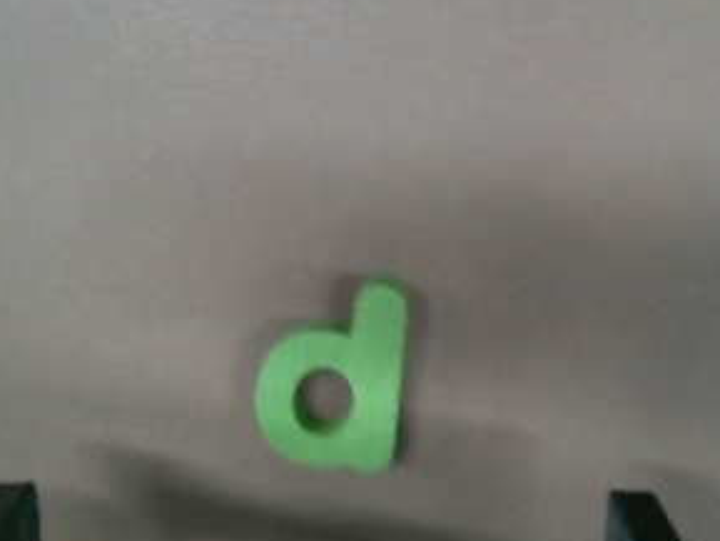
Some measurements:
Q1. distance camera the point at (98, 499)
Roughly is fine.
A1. 0.18 m

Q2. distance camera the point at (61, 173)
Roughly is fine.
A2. 0.17 m

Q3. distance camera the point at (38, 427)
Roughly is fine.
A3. 0.18 m

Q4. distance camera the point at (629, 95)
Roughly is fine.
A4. 0.16 m

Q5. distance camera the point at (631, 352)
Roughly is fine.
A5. 0.17 m

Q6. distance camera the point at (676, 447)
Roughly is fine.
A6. 0.17 m

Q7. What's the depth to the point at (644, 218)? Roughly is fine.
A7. 0.16 m

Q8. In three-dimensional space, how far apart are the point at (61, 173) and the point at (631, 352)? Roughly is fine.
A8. 0.10 m

